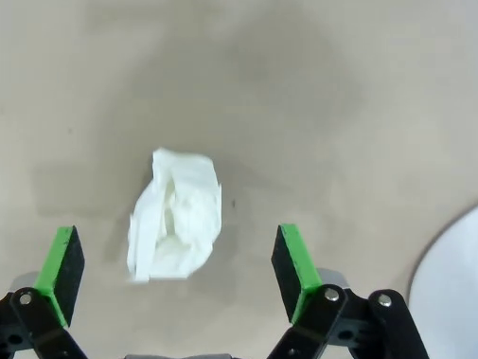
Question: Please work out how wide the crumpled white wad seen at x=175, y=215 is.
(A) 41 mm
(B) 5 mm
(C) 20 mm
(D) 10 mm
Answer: (A)

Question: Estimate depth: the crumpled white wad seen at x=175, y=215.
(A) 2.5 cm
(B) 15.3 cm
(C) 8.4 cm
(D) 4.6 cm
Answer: (B)

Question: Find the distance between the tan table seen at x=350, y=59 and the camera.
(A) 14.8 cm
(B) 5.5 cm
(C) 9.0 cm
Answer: (A)

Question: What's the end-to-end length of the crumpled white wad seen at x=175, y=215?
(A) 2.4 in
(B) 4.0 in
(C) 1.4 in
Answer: (A)

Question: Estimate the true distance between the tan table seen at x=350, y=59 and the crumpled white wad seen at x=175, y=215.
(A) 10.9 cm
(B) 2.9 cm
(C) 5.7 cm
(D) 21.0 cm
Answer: (A)

